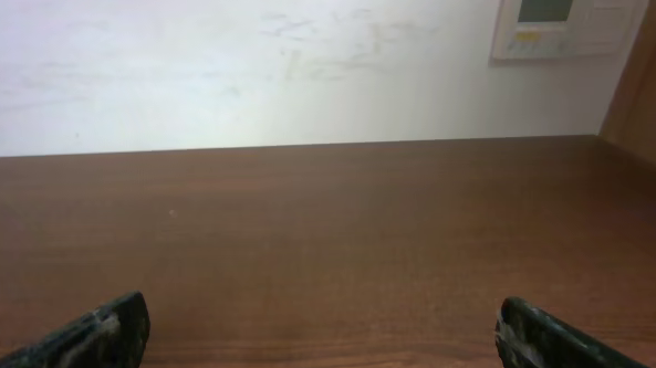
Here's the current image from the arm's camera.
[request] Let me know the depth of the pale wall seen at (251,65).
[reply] 56.1 centimeters
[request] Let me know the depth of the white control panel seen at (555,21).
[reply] 56.2 centimeters
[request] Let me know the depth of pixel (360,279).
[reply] 34.6 centimeters
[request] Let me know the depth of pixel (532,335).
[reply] 8.0 centimeters
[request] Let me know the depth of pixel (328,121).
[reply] 61.7 centimeters
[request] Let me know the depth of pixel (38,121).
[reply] 57.1 centimeters
